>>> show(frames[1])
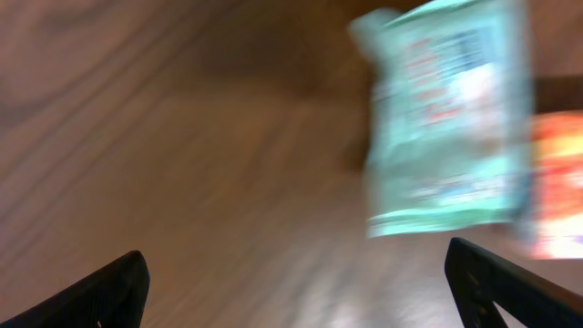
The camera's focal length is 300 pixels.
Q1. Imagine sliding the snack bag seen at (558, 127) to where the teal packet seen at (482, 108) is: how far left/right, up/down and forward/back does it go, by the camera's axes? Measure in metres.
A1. Left by 0.040 m, up by 0.009 m, back by 0.001 m.

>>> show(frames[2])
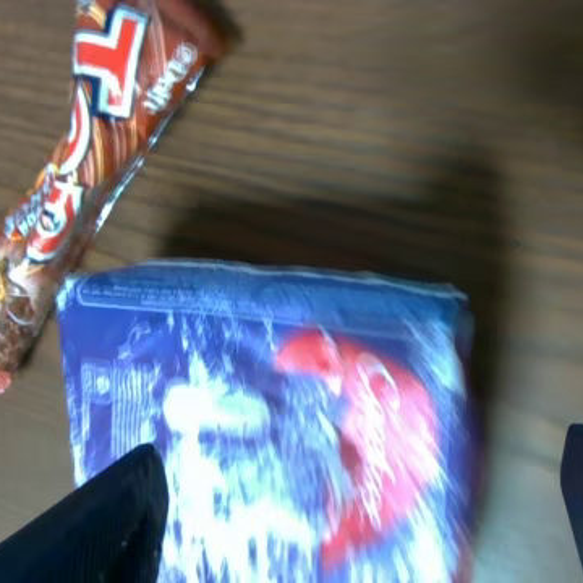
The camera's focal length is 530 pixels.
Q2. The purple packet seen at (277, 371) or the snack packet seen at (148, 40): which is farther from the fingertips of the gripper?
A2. The snack packet.

